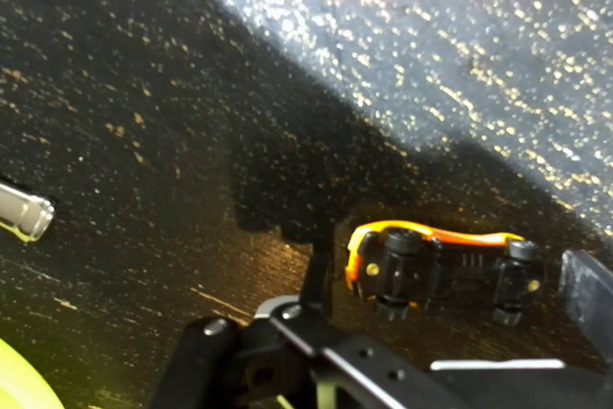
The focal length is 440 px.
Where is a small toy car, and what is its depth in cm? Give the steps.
Position in the image: (420, 266)
Endpoints: (346, 267), (544, 276)
Apparent size = √((544 - 346)² + (276 - 267)²) = 198 px
Actual size ≈ 7.2 cm
Depth = focal length × actual size / apparent size = 440 × 7.2 / 198 = 16.0 cm
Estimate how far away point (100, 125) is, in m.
0.137
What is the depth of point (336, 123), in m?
0.144
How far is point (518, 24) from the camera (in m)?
0.136
